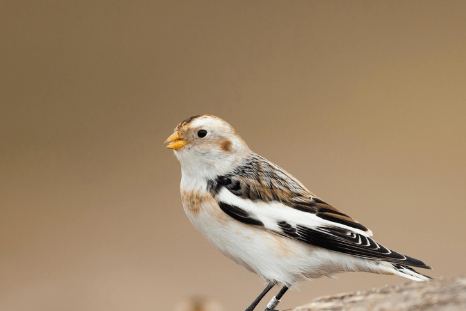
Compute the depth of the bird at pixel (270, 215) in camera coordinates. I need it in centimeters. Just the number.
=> 31.0
